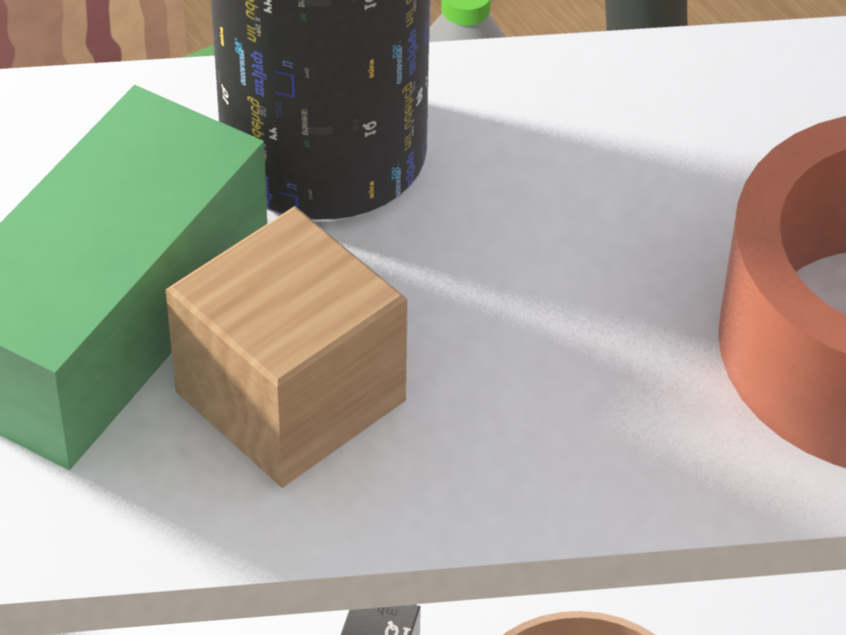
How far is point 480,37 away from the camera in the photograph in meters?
1.54

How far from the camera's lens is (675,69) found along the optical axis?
84.0 centimetres

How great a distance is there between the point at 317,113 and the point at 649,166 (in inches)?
4.74

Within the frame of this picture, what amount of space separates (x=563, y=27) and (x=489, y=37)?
1483 millimetres

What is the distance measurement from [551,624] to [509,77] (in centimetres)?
21.6

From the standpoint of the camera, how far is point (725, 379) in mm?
752

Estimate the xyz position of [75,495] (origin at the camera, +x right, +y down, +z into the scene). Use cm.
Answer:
(-9.9, 5.1, 72.1)

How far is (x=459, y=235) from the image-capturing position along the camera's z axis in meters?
0.79

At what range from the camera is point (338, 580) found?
0.70 m

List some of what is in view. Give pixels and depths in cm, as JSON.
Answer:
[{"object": "cube", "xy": [288, 345], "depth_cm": 69.5}]

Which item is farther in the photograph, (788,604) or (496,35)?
(496,35)

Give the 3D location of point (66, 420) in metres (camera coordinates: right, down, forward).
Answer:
(-0.101, 0.029, 0.711)

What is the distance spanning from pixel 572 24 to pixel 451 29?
1.50m

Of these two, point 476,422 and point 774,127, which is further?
point 774,127

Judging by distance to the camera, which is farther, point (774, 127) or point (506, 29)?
point (506, 29)

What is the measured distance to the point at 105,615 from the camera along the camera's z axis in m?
0.70

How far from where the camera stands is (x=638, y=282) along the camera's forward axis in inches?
30.60

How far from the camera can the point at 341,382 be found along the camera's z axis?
0.71 meters
